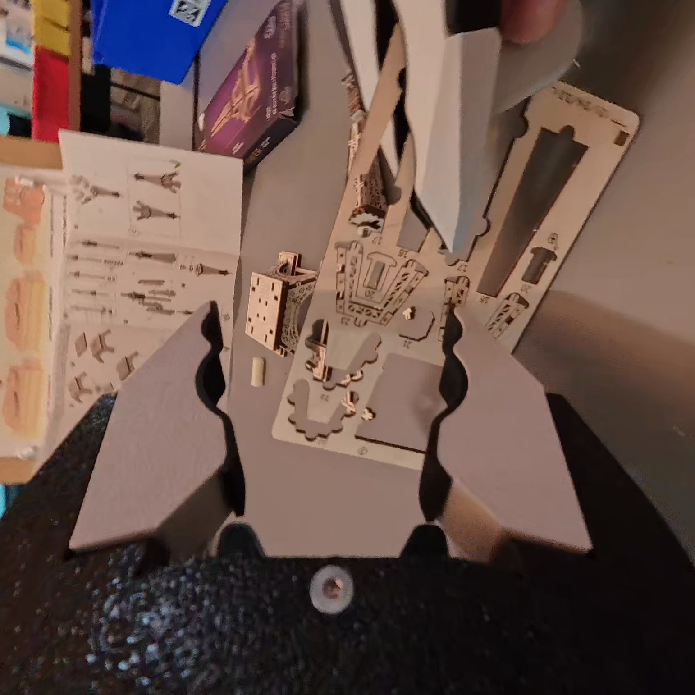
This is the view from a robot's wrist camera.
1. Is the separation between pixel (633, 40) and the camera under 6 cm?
Nope.
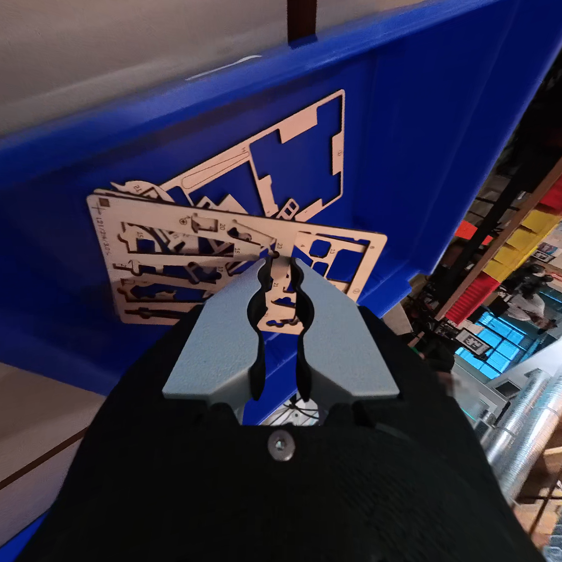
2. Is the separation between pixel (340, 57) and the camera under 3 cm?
Nope.
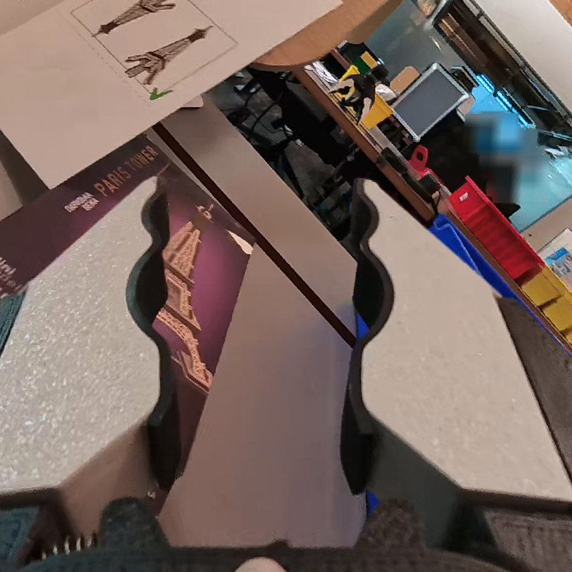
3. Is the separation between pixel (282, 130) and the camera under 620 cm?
Yep.
